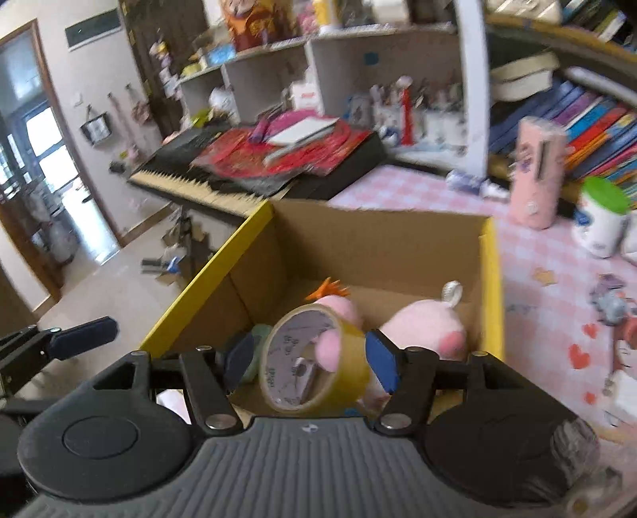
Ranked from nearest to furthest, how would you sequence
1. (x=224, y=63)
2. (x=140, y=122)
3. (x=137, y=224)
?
(x=224, y=63) → (x=140, y=122) → (x=137, y=224)

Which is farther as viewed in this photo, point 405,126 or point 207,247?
point 207,247

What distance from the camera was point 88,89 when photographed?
4.950 feet

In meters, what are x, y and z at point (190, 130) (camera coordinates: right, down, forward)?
(-0.489, -0.559, 1.087)

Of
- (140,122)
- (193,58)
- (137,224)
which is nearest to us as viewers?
(193,58)

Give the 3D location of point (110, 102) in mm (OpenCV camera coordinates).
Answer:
(-1537, -1269, 1694)

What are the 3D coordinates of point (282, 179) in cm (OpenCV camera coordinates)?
(-4.3, -15.3, 52.0)

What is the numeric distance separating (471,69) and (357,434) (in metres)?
0.535

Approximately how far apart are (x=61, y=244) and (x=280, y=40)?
3.025 meters

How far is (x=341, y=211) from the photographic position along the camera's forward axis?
300 millimetres

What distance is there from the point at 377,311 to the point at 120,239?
2522 mm

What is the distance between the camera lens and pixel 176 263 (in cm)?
136.9

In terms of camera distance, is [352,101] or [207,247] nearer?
[352,101]

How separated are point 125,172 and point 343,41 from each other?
2045 millimetres

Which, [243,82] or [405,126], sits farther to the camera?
[243,82]

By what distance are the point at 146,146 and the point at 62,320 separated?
1563mm

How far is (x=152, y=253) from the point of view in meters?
2.023

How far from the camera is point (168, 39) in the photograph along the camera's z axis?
126.7 centimetres

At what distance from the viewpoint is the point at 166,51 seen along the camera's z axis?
4.375ft

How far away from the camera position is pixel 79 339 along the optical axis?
15.4 cm

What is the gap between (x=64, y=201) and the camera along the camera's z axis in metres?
2.579

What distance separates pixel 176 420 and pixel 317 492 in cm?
3.4

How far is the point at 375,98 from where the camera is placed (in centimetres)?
71.6
